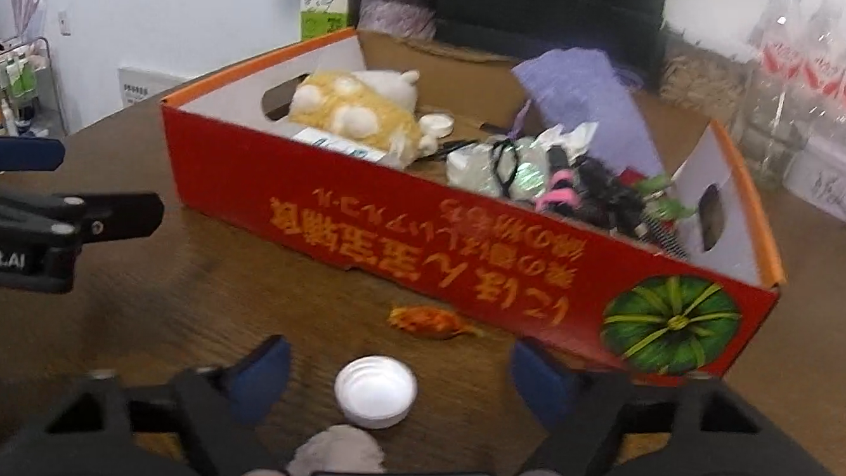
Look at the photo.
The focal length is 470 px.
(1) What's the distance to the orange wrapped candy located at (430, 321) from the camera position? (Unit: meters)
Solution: 0.205 meters or so.
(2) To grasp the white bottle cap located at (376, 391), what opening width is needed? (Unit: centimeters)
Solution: Somewhere near 3.2 centimeters.
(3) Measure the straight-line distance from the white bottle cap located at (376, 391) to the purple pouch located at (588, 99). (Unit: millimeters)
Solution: They're about 235 millimeters apart.
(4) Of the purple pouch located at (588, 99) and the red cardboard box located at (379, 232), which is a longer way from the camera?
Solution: The purple pouch is farther.
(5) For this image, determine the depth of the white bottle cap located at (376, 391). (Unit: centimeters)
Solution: The white bottle cap located at (376, 391) sits about 17.7 centimeters away.
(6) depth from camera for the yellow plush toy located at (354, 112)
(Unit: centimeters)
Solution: Depth: 29.1 centimeters.
